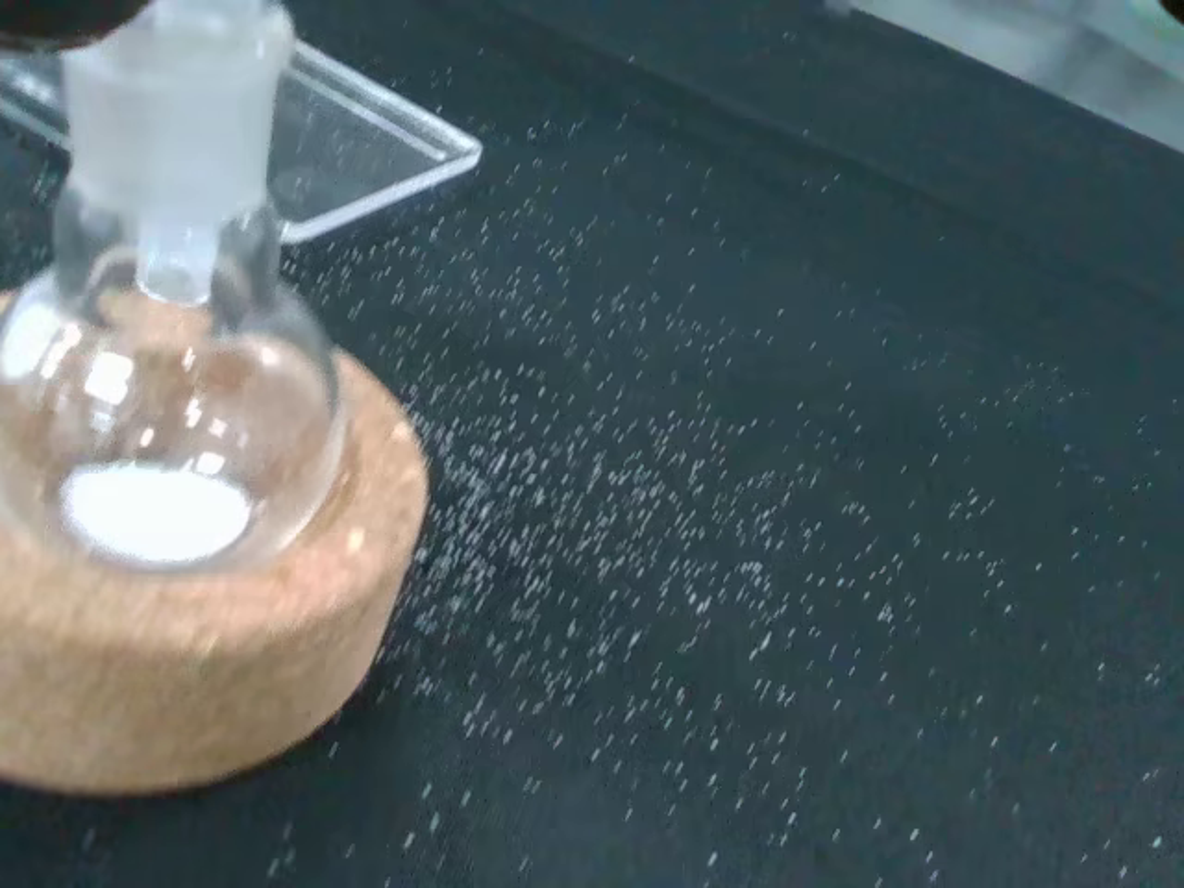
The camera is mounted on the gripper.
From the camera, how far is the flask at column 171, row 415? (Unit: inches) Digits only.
6
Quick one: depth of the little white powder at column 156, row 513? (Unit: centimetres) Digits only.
15
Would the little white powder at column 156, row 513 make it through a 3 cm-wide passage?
yes
